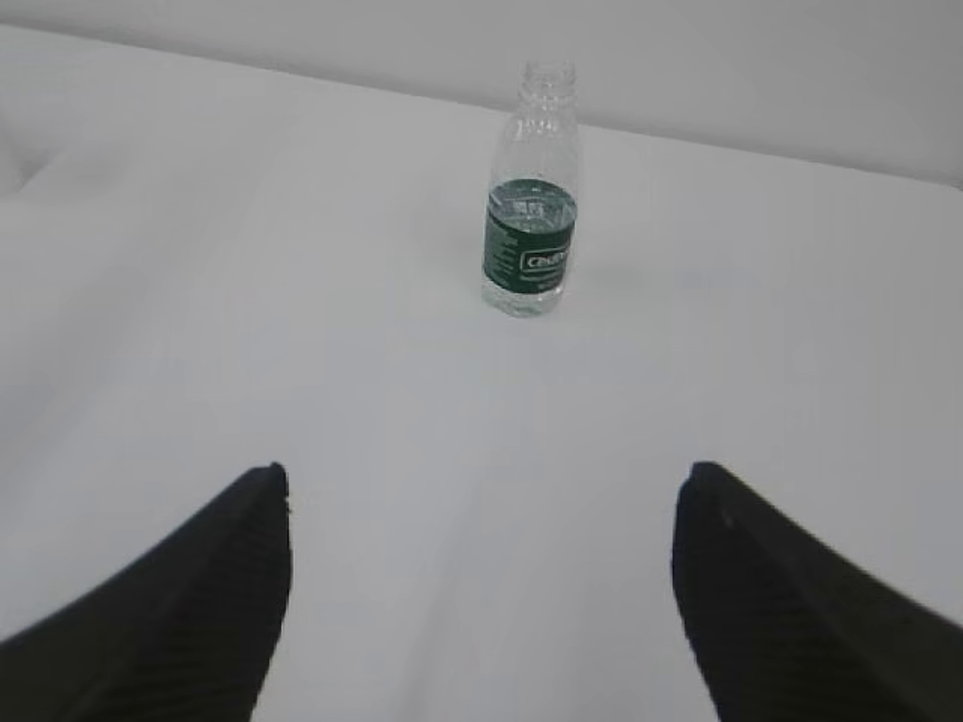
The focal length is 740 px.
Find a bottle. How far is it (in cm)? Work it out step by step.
Pixel: (533, 191)
Edge pixels: (521, 316), (545, 63)
Size in the image = √((545 - 521)² + (316 - 63)²) = 254 px
Physical size ≈ 17.0 cm
Depth = focal length · physical size / size in the image = 740 · 17.0 / 254 = 49.5 cm
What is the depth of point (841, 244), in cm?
59.8
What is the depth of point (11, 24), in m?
0.807
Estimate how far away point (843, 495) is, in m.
0.429
